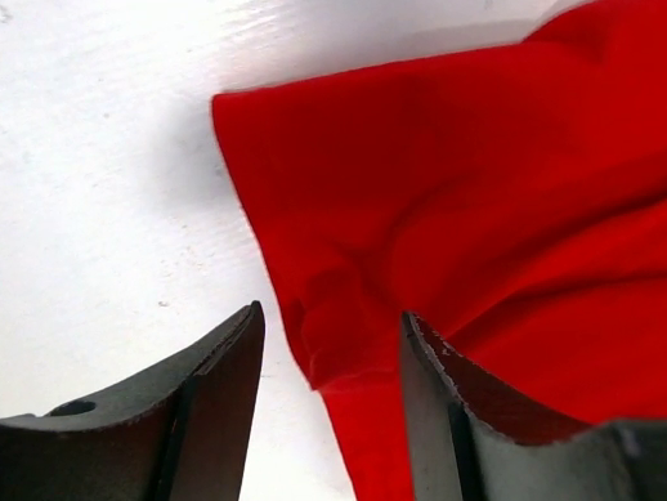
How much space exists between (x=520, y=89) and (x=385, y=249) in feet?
0.243

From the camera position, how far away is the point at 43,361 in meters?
0.229

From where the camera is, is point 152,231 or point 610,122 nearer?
point 610,122

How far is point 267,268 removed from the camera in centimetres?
20.1

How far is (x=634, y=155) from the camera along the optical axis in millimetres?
180

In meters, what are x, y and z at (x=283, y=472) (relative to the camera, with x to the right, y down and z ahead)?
(-0.026, 0.119, 0.267)

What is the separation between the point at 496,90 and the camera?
168 millimetres

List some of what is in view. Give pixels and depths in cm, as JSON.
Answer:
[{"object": "red t-shirt", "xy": [520, 206], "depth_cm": 18.9}]

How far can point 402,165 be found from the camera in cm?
18.1

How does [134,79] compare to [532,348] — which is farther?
[532,348]

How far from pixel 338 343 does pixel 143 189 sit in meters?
0.096

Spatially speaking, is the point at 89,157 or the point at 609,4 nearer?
the point at 609,4

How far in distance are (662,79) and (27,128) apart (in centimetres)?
22.0

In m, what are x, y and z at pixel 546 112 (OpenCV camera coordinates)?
(0.073, -0.047, 0.171)

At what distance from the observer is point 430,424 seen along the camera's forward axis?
90mm

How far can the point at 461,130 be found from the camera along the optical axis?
17.5cm

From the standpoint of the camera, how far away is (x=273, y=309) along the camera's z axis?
0.218m

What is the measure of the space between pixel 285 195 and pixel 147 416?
0.403ft
